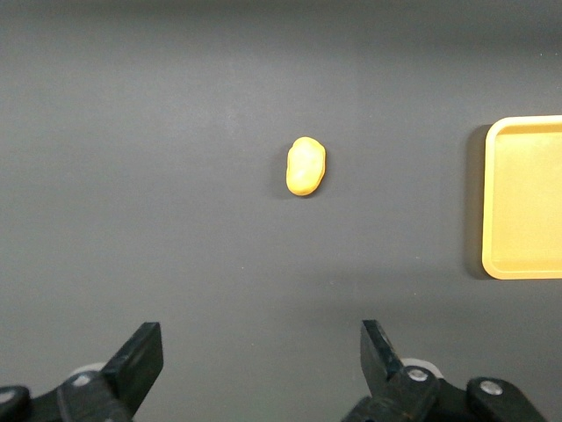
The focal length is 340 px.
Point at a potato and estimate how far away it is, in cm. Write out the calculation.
Position in the image: (306, 166)
Opposite edges: (304, 196), (308, 138)
Apparent span = sqrt((308 - 304)**2 + (196 - 138)**2) = 58 px
Physical span ~ 9.3 cm
Distance from the camera = focal length * physical span / apparent span = 340 * 9.3 / 58 = 54.5 cm
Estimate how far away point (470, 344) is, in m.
0.600
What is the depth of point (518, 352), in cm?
59.8
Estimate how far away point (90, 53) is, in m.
0.580
